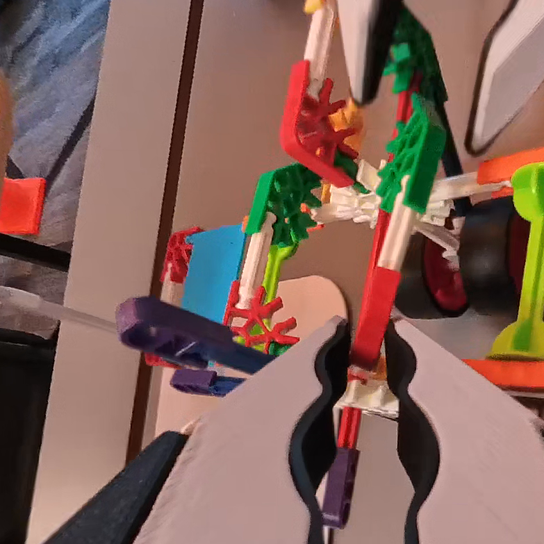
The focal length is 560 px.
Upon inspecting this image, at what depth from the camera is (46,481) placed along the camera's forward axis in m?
0.507

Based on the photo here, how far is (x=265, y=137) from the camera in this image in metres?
0.381

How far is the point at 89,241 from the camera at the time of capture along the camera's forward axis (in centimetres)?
55.5

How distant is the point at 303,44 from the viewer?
1.234 ft

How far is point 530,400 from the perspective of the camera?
12.6 cm

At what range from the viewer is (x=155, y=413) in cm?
40.2

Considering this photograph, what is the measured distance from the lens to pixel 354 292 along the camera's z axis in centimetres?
28.4

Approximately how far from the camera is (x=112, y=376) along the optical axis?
460 millimetres

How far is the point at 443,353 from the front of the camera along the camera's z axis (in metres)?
0.110
